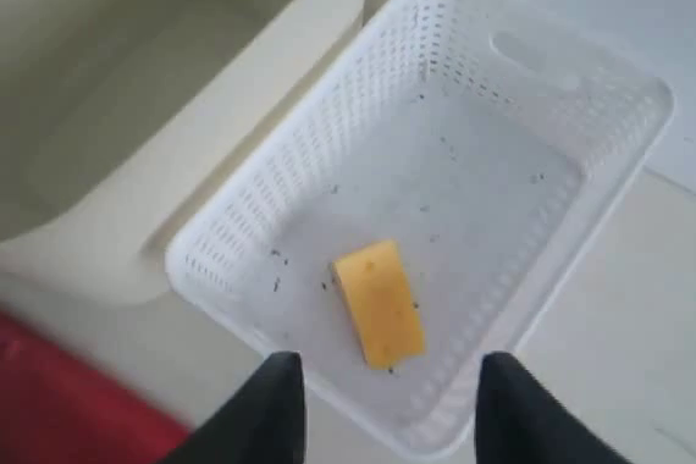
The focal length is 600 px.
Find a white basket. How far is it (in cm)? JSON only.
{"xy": [476, 136], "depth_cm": 36.9}
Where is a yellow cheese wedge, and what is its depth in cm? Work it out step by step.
Position in the image: (370, 274)
Edges: (351, 316), (412, 294)
Apparent size = sqrt((412 - 351)^2 + (316 - 294)^2) = 65 px
Real size: about 3.3 cm
Depth = focal length * real size / apparent size = 600 * 3.3 / 65 = 30.5 cm
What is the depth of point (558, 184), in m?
0.36
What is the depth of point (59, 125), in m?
0.37
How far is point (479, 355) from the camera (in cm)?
32.2
